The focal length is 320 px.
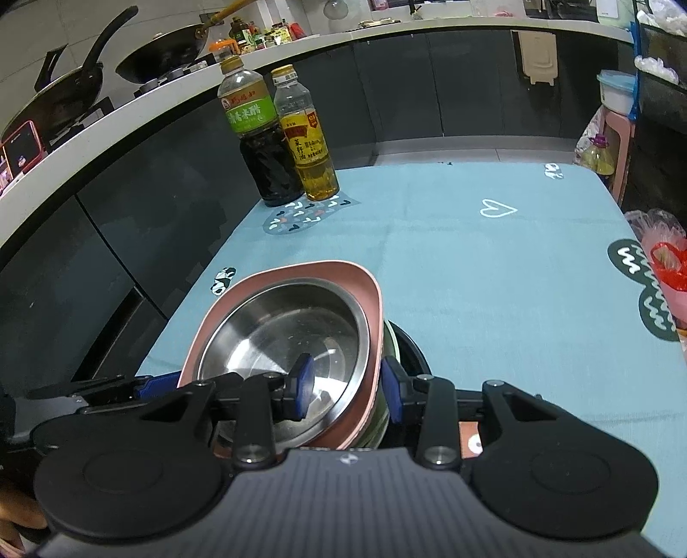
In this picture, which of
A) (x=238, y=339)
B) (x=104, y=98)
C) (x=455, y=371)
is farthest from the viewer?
(x=104, y=98)

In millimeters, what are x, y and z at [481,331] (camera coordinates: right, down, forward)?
(120, 41, 264)

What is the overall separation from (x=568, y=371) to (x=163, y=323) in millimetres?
593

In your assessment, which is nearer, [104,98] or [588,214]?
[588,214]

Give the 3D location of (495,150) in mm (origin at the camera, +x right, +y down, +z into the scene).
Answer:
(855, -778, 1576)

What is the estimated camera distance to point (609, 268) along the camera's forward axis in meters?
0.263

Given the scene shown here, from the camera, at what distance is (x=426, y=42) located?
124.3 cm

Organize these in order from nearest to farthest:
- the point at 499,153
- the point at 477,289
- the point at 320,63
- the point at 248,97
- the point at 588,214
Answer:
the point at 477,289 → the point at 588,214 → the point at 248,97 → the point at 320,63 → the point at 499,153

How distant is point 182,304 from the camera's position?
409mm

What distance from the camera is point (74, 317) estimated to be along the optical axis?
0.338 meters

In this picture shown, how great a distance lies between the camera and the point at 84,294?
1.166 feet

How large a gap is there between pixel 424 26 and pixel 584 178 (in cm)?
136.6

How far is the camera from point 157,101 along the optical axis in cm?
41.7

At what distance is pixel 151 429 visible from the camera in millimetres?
57

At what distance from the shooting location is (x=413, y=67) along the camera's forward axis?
1368 mm

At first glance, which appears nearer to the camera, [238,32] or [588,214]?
[588,214]

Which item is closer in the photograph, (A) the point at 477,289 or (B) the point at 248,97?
(A) the point at 477,289

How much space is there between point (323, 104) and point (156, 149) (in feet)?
2.686

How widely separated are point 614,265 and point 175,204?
68.3cm

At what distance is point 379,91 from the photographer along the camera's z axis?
152.3cm

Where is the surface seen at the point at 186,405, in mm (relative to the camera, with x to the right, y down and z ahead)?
(-47, 35, 80)

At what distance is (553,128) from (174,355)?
193.4 cm

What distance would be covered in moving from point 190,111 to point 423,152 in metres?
1.498
